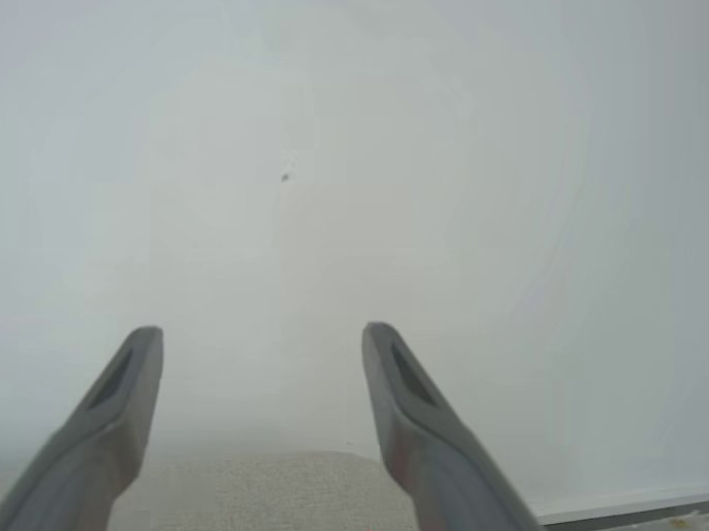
Question: the camera and the spot at pixel (x=446, y=163) less than 0.6 metres apart?
a: No
b: Yes
Answer: b

Question: Is the spot at pixel (x=371, y=203) less than 0.67 metres from the camera?
a: Yes
b: No
Answer: a

Question: Depth of the spot at pixel (x=627, y=219) from the viewer?
a: 0.41 metres
b: 0.58 metres
c: 0.29 metres
d: 0.82 metres
Answer: b

Question: Which of the spot at pixel (x=351, y=386) and the spot at pixel (x=21, y=36) is at the front, depth-wise?
a: the spot at pixel (x=351, y=386)
b: the spot at pixel (x=21, y=36)
Answer: b

